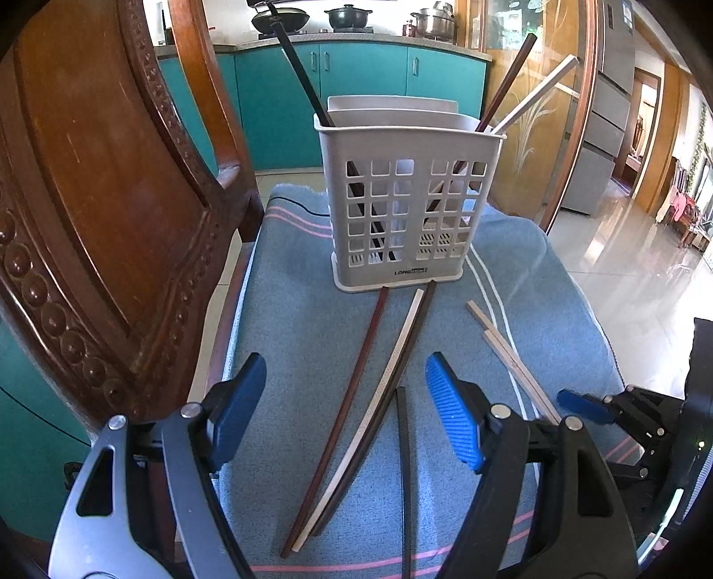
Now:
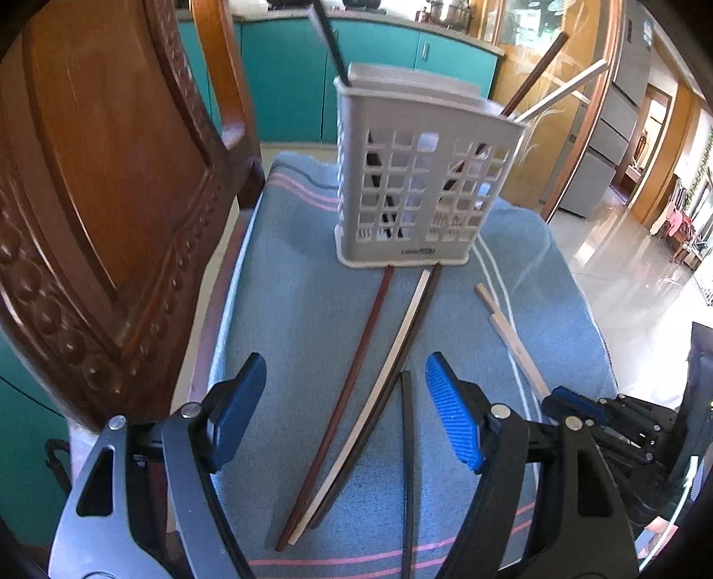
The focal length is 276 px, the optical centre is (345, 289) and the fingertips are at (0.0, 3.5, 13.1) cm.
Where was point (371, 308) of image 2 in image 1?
[367, 329]
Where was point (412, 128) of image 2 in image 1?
[388, 156]
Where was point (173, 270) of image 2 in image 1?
[178, 306]
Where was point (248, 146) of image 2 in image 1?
[243, 183]
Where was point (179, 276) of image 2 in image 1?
[184, 311]
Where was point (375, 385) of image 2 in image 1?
[373, 397]
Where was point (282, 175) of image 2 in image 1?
[279, 207]
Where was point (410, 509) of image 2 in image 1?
[408, 518]
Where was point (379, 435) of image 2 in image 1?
[376, 448]
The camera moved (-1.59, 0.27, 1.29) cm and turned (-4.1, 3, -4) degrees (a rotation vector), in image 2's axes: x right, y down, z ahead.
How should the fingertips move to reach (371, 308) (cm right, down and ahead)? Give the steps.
Same point in image 1: (367, 329)
Lens distortion: small
With the camera's turn undone = (367, 329) rotated by (4.1, -3, 4) degrees = (350, 310)
Shift in x = 350 - 371 = -21 px
Pixels from centre = 350 - 345 = 5 px
Depth = (focal length * move right - pixels from centre * move ahead) / shift = (276 * (-1.59) - 5 * 1.29) / (-21) = (-438.84 - 6.45) / (-21) = -445.29 / (-21) = 21.2 cm
Right of the camera = (x - centre x) * depth / focal length = (371 - 345) * 21.2 / 276 = 2.0 cm
Down from the camera = (y - centre y) * depth / focal length = (308 - 289) * 21.2 / 276 = 1.5 cm
Offset = (right, down, depth) - fingertips = (2.0, 1.5, 21.2) - (0.0, 3.5, 13.1) = (2.0, -2.0, 8.1) cm
Is that point where the fingertips would close? no
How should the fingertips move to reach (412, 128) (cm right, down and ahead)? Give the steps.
Same point in image 1: (388, 156)
Lens distortion: too large to triangulate
Depth: about 14.9 cm
Right of the camera: about 4.2 cm
Down from the camera: about -10.1 cm
Offset = (right, down, depth) - fingertips = (4.2, -10.1, 14.9) - (0.0, 3.5, 13.1) = (4.2, -13.6, 1.8) cm
Is that point where the fingertips would close? no
